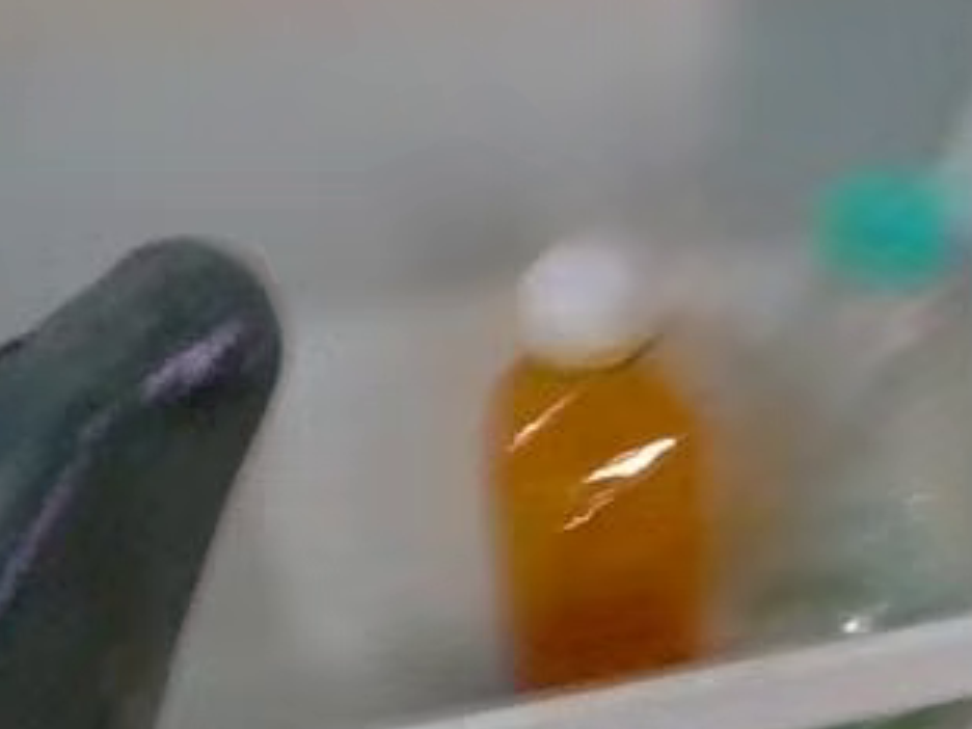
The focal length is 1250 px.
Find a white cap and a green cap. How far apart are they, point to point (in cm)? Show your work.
White cap: pixel (587, 313), depth ≈ 30.0 cm
Green cap: pixel (892, 228), depth ≈ 27.4 cm
Difference across the image ≈ 6.9 cm
Depth difference = 30.0 − 27.4 = 2.6 cm
Straight-line distance = √(difference across the image² + depth difference²) = √(6.9² + 2.6²) = 7.4 cm
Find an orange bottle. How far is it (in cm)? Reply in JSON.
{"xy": [596, 437], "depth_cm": 30.2}
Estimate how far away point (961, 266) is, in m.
0.278
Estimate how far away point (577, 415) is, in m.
0.301
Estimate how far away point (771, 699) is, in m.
0.298
